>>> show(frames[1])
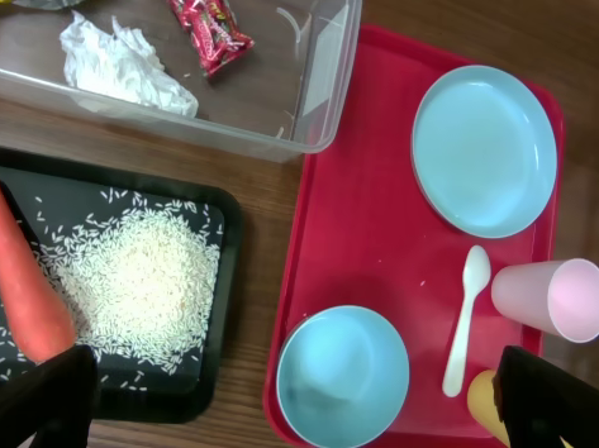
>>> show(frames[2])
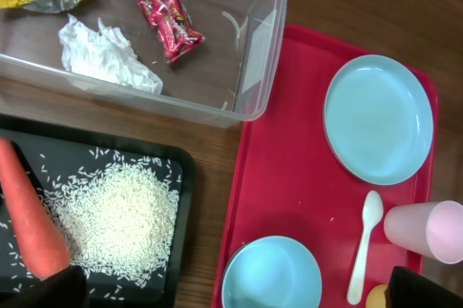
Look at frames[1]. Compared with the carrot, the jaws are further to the right in the image.
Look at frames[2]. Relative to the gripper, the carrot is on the left.
